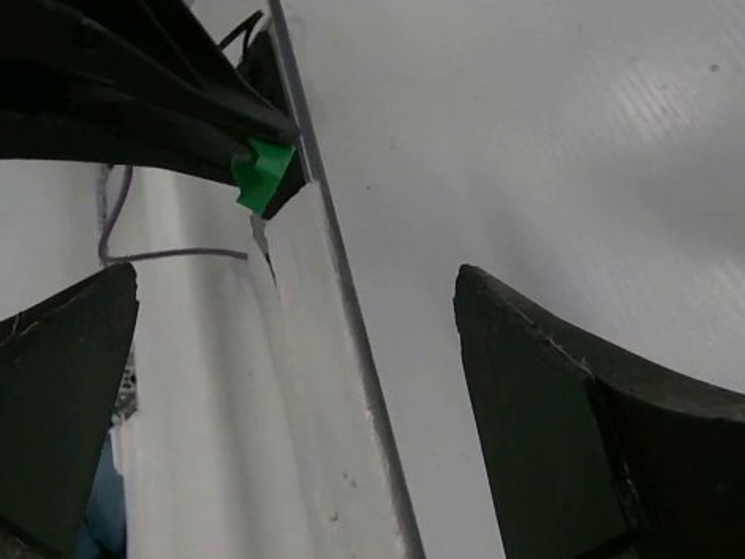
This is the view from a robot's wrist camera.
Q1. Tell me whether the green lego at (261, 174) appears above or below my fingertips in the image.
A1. Above.

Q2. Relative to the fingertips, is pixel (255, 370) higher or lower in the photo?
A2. Lower.

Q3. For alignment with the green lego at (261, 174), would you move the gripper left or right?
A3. Left.

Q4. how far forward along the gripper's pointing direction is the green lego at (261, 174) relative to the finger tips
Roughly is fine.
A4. 6 centimeters.

